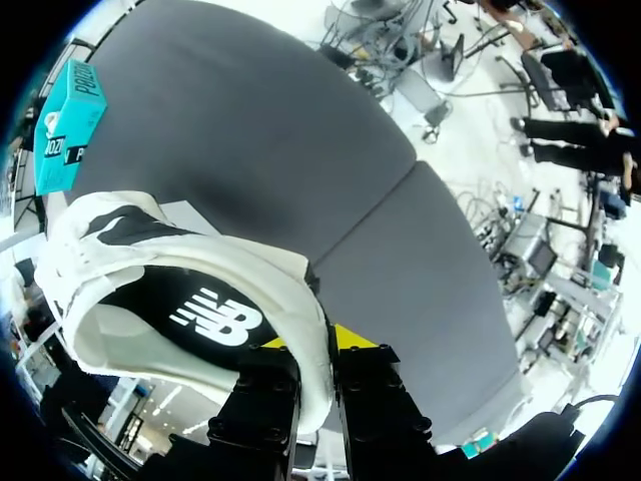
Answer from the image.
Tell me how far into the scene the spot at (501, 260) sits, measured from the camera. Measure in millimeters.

Roughly 1135mm from the viewpoint.

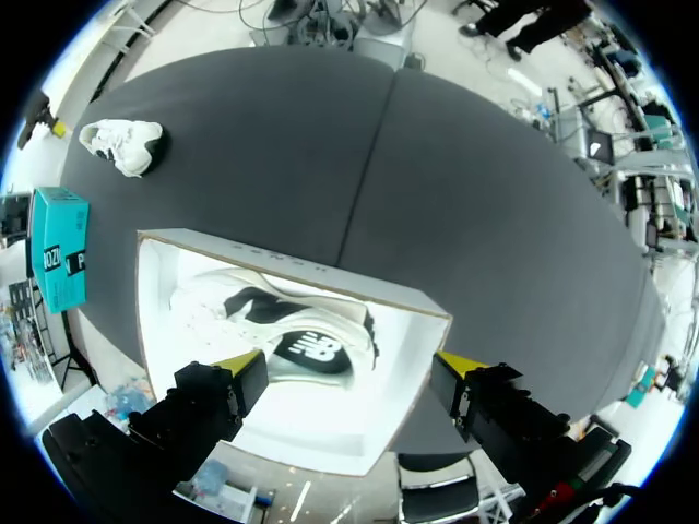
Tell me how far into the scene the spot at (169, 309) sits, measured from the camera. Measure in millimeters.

Roughly 272mm from the viewpoint.

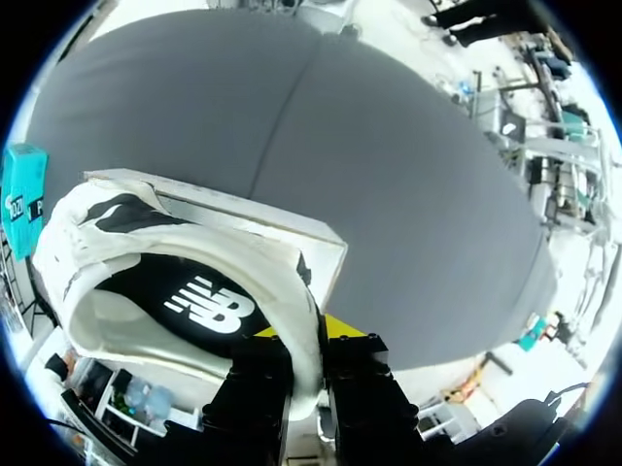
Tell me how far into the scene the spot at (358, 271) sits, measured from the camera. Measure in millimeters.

Roughly 350mm from the viewpoint.

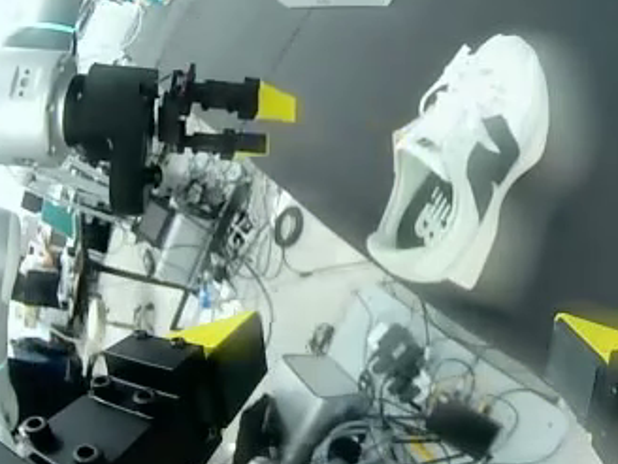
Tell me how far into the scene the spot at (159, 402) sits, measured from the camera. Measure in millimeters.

Roughly 72mm from the viewpoint.

